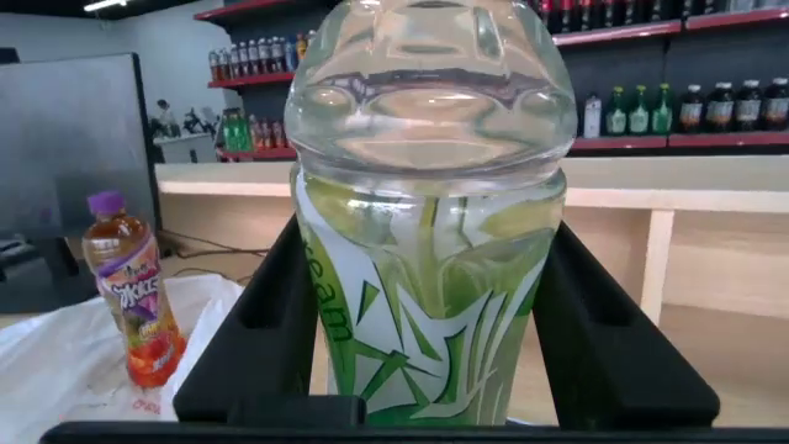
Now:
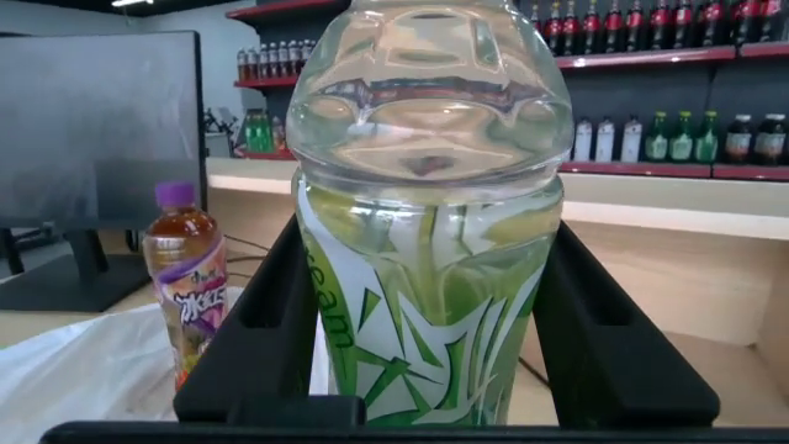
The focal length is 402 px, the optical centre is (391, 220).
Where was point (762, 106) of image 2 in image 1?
[710, 76]
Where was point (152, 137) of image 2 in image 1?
[104, 150]
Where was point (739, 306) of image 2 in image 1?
[612, 266]
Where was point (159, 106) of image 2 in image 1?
[108, 122]
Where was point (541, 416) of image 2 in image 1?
hidden
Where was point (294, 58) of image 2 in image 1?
[264, 56]
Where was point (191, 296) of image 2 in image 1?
[126, 286]
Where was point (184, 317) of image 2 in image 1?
[123, 304]
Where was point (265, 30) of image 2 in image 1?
[235, 29]
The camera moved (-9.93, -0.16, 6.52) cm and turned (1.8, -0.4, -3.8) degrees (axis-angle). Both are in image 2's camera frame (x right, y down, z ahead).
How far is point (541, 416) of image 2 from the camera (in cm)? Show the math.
Same point in image 1: hidden, so can't triangulate
Depth ≈ 35.1 cm
